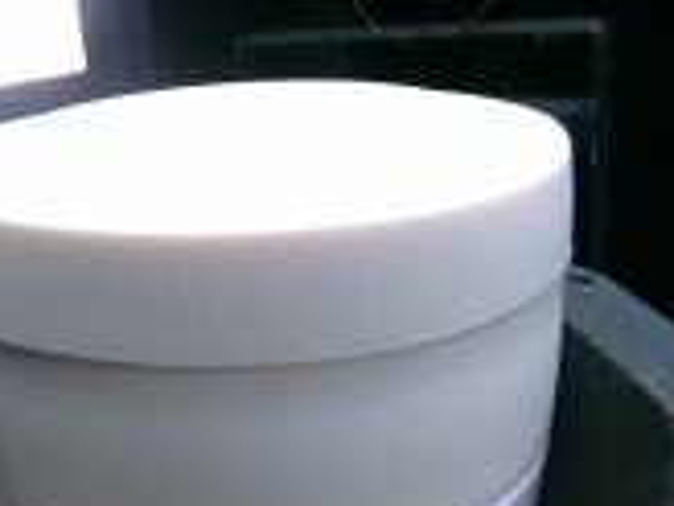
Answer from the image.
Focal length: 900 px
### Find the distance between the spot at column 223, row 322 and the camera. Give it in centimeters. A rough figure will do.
6

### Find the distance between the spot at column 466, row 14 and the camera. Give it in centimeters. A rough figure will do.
141

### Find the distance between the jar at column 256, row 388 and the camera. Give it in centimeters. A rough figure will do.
6

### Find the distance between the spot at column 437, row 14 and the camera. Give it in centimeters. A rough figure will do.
143

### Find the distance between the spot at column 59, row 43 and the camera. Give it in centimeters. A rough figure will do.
175

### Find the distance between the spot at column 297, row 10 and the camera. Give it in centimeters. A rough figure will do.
149

